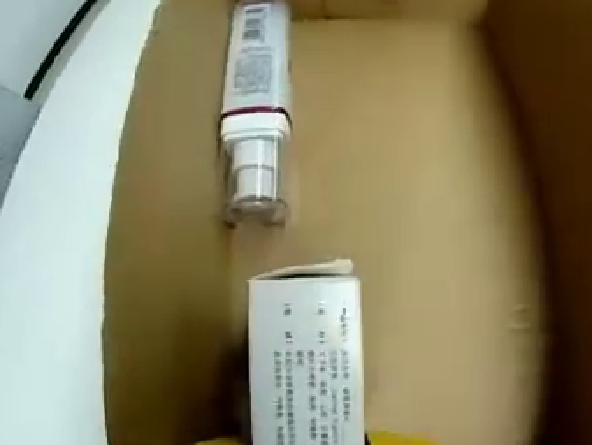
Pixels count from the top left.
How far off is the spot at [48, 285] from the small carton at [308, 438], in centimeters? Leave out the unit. 16.1
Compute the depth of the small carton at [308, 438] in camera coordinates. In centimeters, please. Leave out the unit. 7.4
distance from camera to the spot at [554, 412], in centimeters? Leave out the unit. 11.7
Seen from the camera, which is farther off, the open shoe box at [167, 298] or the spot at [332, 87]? spot at [332, 87]
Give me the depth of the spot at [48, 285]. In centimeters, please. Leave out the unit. 16.2
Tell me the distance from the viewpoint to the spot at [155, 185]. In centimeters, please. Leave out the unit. 9.4
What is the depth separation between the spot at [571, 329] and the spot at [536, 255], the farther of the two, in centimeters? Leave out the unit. 2.4
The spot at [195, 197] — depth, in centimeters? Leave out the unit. 12.2
